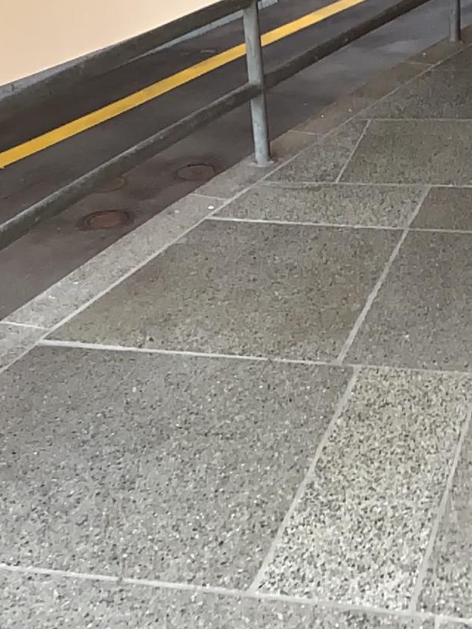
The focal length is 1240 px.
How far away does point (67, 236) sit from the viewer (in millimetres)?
2719

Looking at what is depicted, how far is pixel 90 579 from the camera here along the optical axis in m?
1.91

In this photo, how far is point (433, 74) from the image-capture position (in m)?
4.08

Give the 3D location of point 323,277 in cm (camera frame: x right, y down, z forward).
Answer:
(20, -8, 279)

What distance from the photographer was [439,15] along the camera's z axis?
4.49m

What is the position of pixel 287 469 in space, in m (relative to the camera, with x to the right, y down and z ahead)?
(0.09, 0.26, 2.12)

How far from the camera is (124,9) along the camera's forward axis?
283 centimetres

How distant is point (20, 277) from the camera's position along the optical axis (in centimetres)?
259

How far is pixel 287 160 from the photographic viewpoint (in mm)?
3475

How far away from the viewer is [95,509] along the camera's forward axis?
207 cm

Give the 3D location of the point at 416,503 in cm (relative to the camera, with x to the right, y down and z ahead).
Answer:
(29, 31, 199)

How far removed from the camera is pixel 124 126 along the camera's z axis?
2.87m
